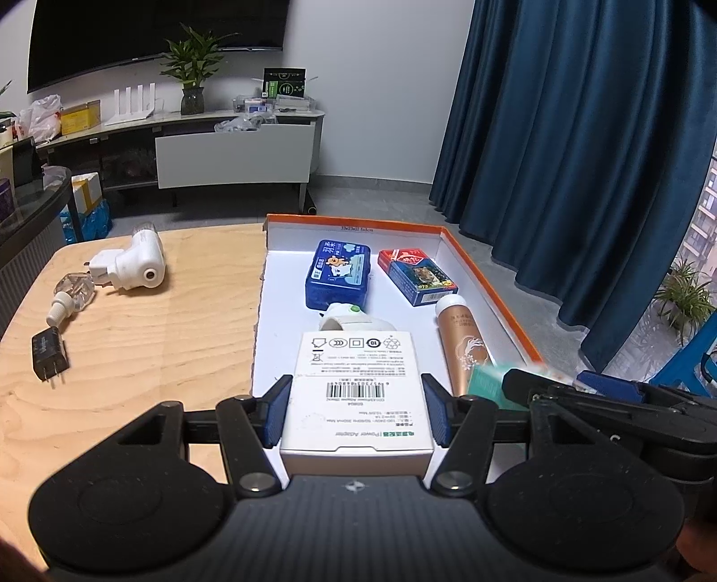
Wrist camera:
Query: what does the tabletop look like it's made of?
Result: It looks like light-coloured wood.
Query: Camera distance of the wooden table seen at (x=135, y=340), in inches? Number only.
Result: 10.0
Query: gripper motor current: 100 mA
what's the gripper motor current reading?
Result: 100 mA
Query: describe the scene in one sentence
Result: A black gripper is at a white box with a barcode over an orange-rimmed white bin on a wooden table, with a few plugs and adapters to the left and a dark blue curtain and a desk in the background.
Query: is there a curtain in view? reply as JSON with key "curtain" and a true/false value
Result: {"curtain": true}
